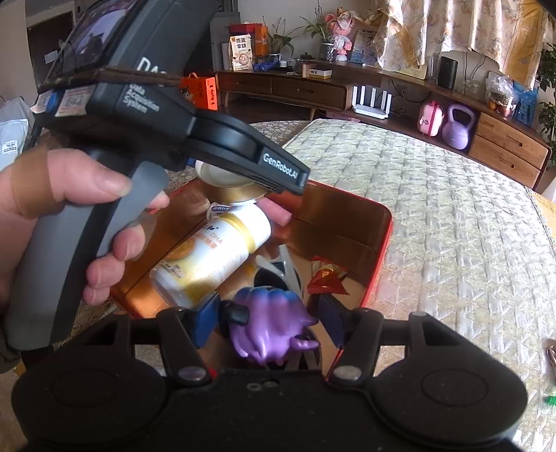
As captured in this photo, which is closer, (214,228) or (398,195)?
(214,228)

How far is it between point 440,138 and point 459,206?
132.4 centimetres

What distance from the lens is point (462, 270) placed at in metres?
0.234

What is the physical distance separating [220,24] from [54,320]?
7.878ft

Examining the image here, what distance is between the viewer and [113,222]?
0.372ft

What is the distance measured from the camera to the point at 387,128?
146.3 cm

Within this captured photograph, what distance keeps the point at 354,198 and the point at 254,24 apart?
7.352ft

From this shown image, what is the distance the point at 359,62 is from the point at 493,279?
1.788 m

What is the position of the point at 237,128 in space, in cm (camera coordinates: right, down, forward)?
(-1.7, -4.2, 10.8)

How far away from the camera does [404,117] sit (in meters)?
1.530

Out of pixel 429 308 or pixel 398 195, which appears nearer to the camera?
pixel 429 308

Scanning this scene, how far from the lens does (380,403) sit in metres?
0.043

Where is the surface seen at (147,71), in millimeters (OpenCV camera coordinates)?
(-44, -53, 70)

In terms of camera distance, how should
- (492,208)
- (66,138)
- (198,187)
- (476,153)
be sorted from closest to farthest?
(66,138)
(198,187)
(492,208)
(476,153)

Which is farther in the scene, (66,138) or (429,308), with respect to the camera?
(429,308)

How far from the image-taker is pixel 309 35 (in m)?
1.596

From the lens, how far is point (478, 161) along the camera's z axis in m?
1.170

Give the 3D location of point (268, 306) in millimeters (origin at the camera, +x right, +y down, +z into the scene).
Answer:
(-5, 39, 125)

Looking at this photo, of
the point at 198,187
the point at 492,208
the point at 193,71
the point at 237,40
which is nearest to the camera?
the point at 198,187

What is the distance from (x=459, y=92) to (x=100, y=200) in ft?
6.156

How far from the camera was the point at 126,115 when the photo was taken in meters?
0.070

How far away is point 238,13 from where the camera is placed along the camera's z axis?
1765mm

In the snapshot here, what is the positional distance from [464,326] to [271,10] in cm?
237.4
